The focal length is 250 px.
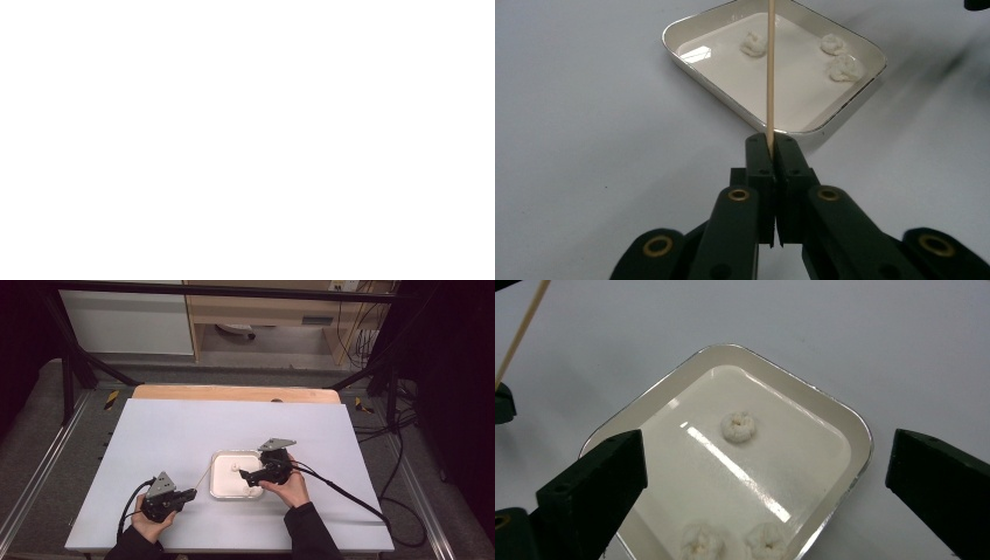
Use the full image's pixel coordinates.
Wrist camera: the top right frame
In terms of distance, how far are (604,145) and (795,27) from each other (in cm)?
21.3

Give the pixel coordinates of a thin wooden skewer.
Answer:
[770, 70]

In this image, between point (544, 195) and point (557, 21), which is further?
point (557, 21)

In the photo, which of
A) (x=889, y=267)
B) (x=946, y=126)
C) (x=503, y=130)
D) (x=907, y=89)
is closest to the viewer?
(x=889, y=267)

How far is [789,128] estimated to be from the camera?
17.9cm

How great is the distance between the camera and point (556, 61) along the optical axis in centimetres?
19.7

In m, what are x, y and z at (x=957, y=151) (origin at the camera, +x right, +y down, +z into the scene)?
(0.158, 0.008, 0.185)

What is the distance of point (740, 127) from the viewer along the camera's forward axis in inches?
6.97

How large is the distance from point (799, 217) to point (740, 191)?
0.020 m

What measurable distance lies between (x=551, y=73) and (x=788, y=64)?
7.41 inches

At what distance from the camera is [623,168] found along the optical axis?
0.488 feet

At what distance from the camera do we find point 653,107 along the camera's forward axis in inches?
7.08

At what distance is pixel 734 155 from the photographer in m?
0.163

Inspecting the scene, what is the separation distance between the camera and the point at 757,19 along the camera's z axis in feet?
0.863

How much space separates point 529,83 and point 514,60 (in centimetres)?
3.3

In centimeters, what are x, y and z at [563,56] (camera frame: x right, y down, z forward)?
(-14.4, -6.7, 20.2)

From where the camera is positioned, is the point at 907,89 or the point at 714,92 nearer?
the point at 714,92

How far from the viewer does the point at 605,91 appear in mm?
184
